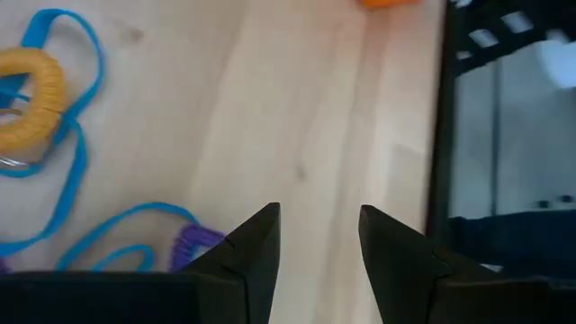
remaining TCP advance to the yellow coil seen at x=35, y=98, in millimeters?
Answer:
15
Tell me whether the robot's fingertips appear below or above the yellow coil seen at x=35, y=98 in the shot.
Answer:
Below.
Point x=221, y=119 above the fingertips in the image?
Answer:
Yep.
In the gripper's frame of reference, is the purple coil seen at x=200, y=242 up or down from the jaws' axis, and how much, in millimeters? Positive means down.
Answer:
29
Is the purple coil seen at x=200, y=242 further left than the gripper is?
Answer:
Yep.
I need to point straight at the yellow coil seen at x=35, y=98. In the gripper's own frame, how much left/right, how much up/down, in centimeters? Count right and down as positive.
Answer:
[-10.7, -4.2]
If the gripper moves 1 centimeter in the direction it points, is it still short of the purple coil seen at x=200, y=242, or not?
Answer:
Yep.
